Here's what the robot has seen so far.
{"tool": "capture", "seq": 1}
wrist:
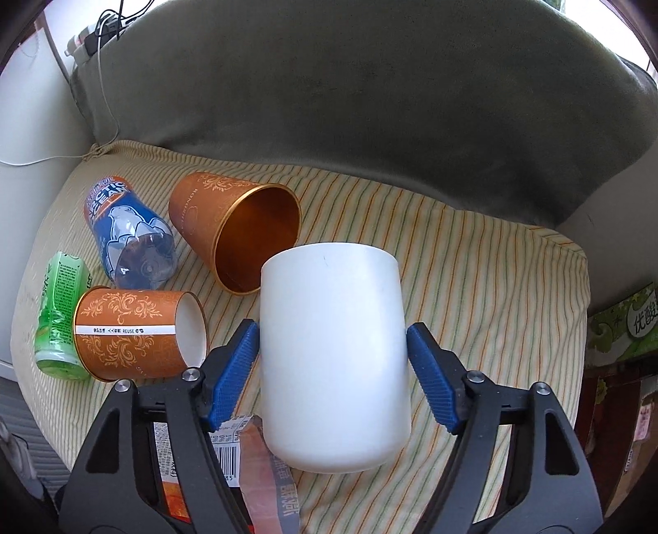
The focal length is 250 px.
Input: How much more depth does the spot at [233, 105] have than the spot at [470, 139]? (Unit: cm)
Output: 4.3 cm
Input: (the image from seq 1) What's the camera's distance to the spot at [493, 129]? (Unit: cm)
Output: 15.9 cm
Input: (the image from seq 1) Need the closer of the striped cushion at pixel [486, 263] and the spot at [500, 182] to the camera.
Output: The striped cushion at pixel [486, 263]
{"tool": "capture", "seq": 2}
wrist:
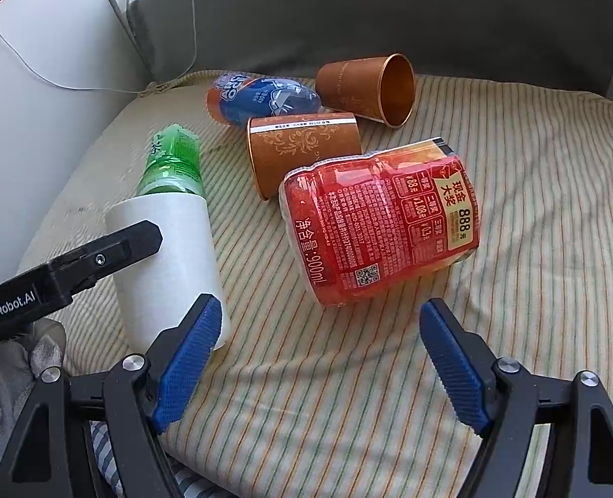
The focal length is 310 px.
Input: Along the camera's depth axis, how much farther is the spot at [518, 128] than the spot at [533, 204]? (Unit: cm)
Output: 3.8 cm
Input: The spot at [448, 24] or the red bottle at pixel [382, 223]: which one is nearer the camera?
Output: The red bottle at pixel [382, 223]
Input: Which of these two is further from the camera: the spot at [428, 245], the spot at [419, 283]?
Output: The spot at [419, 283]
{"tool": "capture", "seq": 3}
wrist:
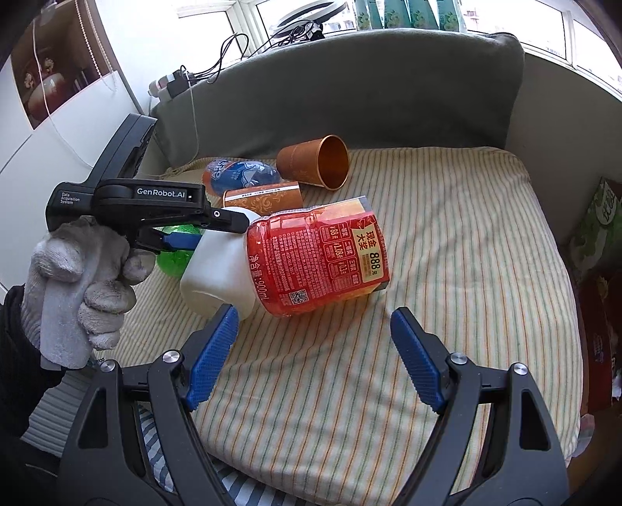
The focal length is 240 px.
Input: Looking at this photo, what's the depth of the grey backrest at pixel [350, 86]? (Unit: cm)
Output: 32.6 cm
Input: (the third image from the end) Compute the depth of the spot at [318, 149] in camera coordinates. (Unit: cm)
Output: 24.1 cm
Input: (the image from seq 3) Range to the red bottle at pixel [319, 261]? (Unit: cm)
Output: 15.8 cm
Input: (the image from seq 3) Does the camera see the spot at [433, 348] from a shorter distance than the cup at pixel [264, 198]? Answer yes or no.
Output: Yes
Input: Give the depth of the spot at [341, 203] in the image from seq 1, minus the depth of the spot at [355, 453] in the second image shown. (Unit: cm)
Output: 4.6 cm
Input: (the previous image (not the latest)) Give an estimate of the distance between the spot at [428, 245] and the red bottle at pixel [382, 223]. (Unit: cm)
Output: 2.8 cm
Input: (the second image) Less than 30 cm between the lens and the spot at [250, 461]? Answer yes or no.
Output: Yes
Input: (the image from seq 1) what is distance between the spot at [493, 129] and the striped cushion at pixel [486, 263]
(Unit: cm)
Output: 11.4 cm
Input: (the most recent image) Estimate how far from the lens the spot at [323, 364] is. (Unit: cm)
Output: 17.2 cm
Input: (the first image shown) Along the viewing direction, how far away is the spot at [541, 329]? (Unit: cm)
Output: 13.5 cm
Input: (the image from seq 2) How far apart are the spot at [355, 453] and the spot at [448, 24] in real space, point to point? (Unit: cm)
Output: 43.0 cm
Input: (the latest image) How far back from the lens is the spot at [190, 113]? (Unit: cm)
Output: 44.0 cm
